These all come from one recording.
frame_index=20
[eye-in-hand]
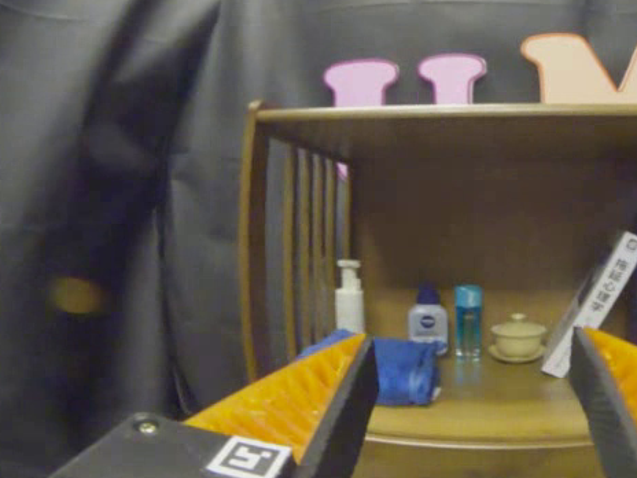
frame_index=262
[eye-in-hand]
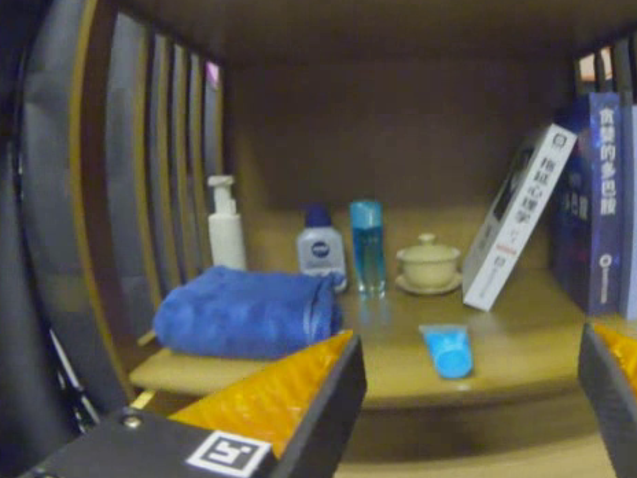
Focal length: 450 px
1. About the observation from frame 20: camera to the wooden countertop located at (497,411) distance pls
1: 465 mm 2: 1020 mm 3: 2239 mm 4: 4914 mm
1
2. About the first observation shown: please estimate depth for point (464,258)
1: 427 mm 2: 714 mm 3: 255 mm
2
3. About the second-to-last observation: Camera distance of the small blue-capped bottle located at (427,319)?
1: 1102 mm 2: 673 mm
2
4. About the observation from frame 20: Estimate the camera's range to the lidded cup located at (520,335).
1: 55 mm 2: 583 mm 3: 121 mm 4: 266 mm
2
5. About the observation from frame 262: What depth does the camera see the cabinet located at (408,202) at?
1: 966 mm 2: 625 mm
2
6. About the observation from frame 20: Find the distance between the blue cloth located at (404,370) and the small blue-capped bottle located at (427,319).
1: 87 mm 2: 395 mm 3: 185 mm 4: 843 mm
3
